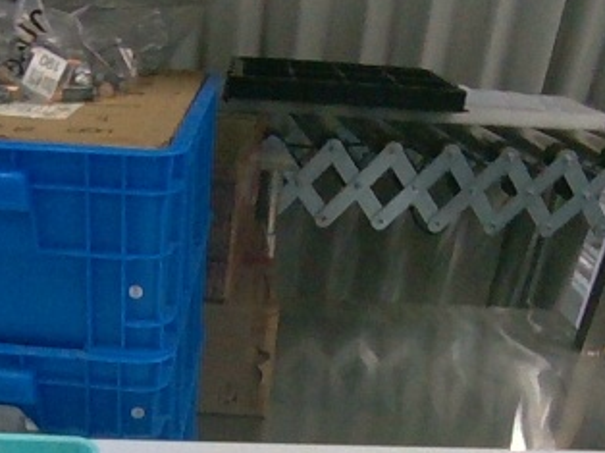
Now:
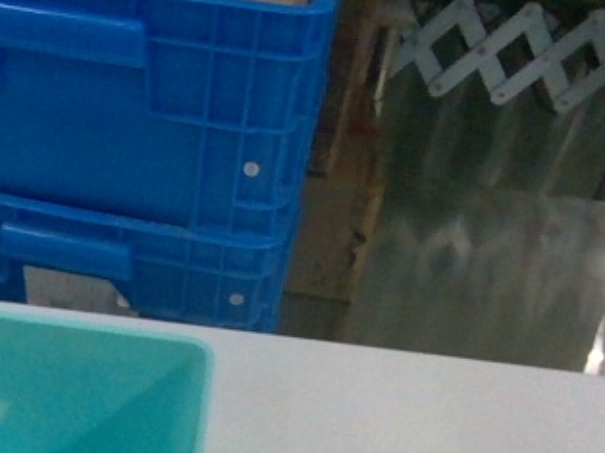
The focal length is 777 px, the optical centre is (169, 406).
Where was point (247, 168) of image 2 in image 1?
[132, 291]
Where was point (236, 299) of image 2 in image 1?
[137, 413]
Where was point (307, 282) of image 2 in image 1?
[220, 400]
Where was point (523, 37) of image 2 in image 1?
[390, 171]
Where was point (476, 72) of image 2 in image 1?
[355, 203]
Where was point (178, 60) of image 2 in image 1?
[58, 202]
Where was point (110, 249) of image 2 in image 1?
[14, 376]
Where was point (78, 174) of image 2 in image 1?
out of view
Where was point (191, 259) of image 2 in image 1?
[91, 378]
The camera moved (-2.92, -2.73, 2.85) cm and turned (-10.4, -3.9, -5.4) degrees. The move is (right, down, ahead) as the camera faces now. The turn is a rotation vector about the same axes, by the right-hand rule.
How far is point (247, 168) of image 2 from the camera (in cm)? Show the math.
Same point in image 1: (132, 291)
Lens distortion: small
With the camera's turn undone = (132, 291) rotated by (10.4, 3.9, 5.4) degrees = (203, 141)
Disparity in x = 203 - 247 = -44 px
Pixels from centre = 203 - 169 = 34 px
Depth = (focal length · move right - pixels from centre · move ahead) / disparity = (777 · (-2.92) - 34 · 2.85) / (-44) = (-2268.84 - 96.9) / (-44) = -2365.74 / (-44) = 53.8 cm
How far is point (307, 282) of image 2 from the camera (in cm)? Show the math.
Same point in image 1: (220, 400)
Lens distortion: small
With the camera's turn undone = (220, 400) rotated by (10.4, 3.9, 5.4) degrees = (282, 264)
Disparity in x = 282 - 307 = -25 px
Pixels from centre = 282 - 169 = 113 px
Depth = (focal length · move right - pixels from centre · move ahead) / disparity = (777 · (-2.92) - 113 · 2.85) / (-25) = (-2268.84 - 322.05) / (-25) = -2590.89 / (-25) = 103.6 cm
